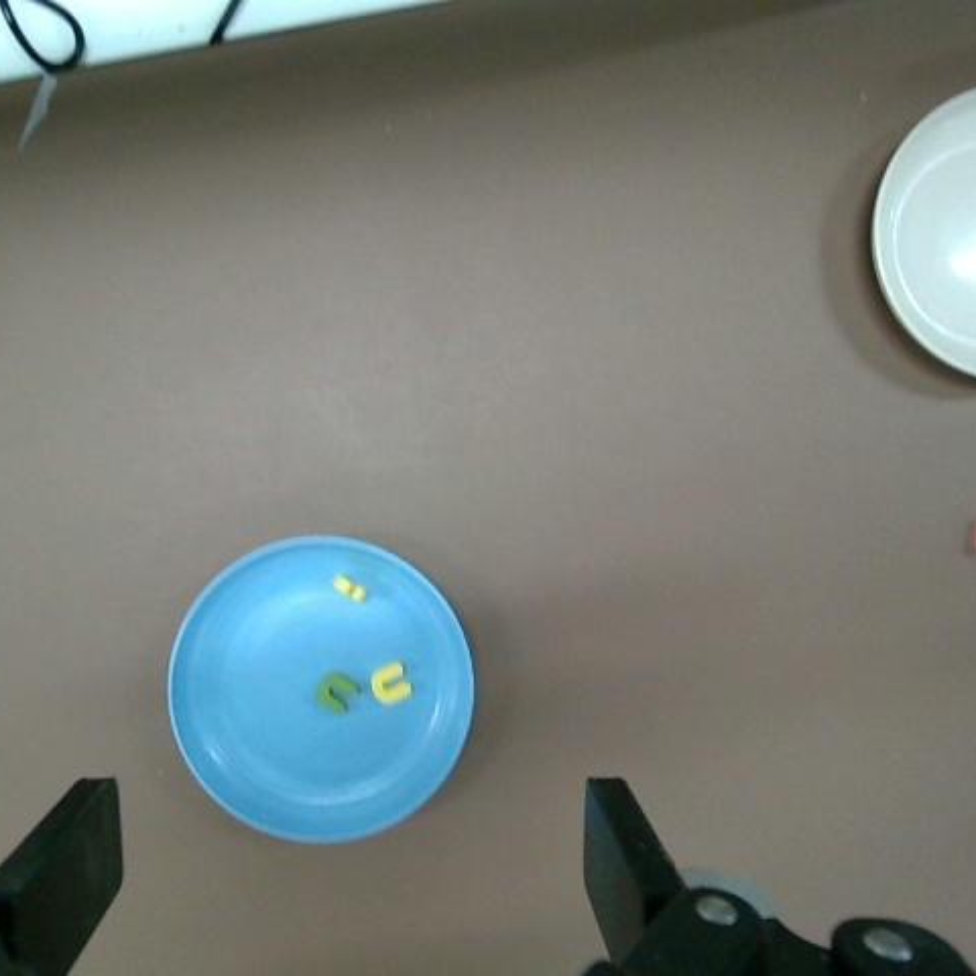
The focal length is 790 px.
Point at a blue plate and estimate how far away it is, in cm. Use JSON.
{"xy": [301, 771], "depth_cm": 52.9}
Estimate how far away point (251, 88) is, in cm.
53.0
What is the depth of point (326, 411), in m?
0.53
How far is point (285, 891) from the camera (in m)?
0.54
